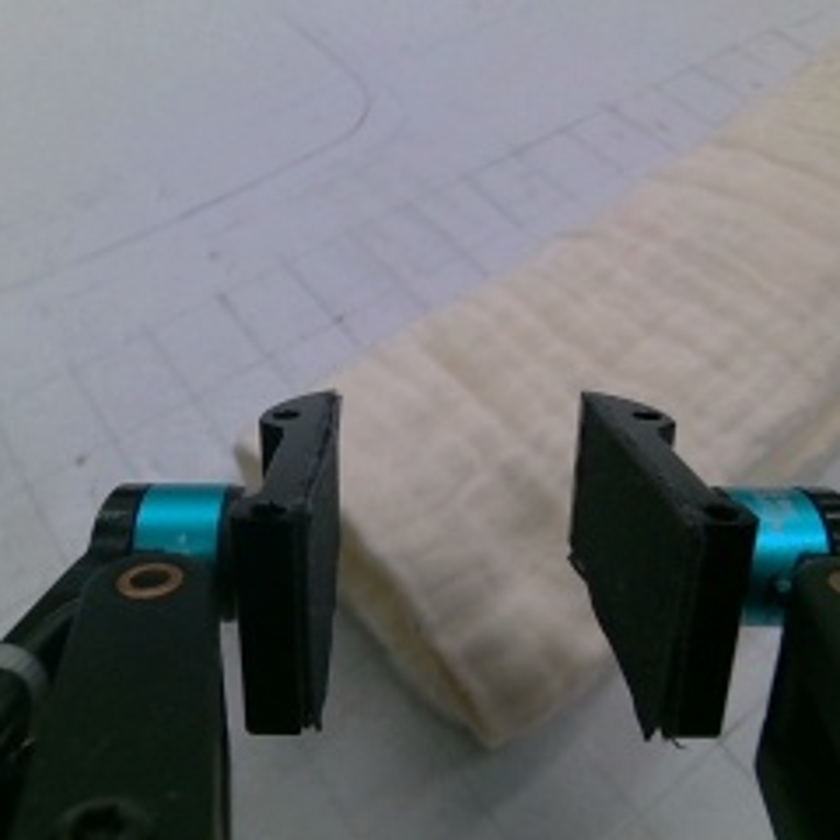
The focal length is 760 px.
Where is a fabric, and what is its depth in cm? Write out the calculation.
Position in the image: (764, 288)
Edge pixels: (646, 183), (839, 440)
Apparent span = √((839 - 646)² + (440 - 183)²) = 321 px
Actual span ≈ 7.4 cm
Depth = focal length · actual span / apparent span = 760 · 7.4 / 321 = 17.5 cm
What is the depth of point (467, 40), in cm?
25.7
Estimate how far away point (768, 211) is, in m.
0.176
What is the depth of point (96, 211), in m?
0.207
